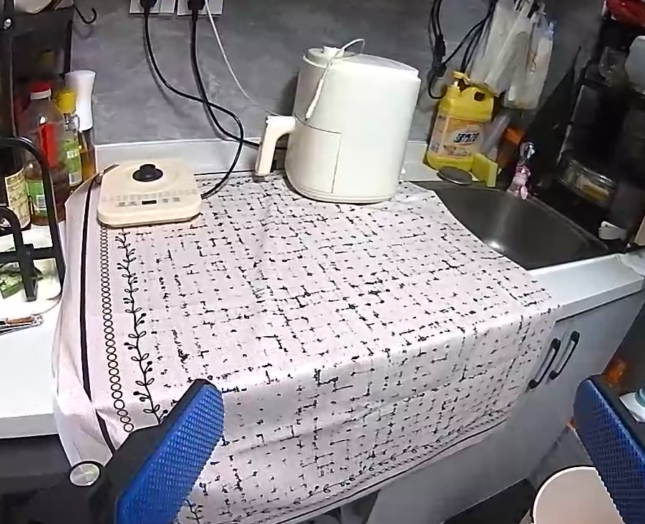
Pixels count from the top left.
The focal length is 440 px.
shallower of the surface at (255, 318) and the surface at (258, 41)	the surface at (255, 318)
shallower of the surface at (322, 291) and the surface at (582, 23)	the surface at (322, 291)
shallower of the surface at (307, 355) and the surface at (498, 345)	the surface at (307, 355)
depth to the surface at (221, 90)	32.3 inches
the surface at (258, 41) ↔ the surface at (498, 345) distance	27.6 inches
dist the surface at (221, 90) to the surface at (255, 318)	20.7 inches
